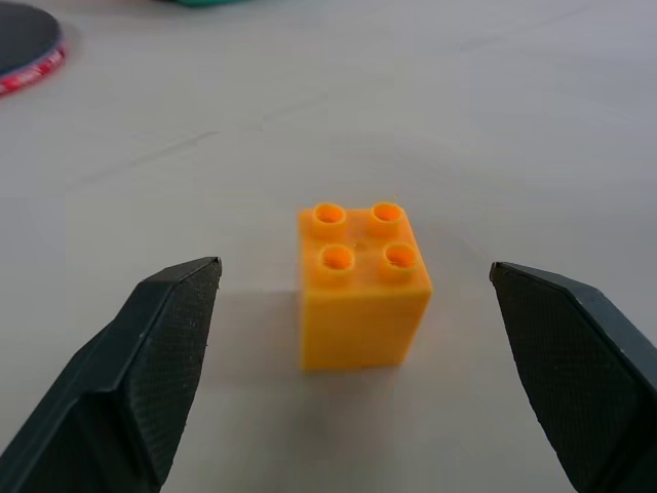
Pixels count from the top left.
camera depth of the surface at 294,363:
121 mm
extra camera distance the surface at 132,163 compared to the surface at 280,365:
76 mm
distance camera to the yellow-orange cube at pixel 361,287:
103 mm
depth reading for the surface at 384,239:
115 mm
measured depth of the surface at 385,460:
99 mm
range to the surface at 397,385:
118 mm
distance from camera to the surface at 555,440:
72 mm
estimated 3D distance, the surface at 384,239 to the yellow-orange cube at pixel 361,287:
18 mm
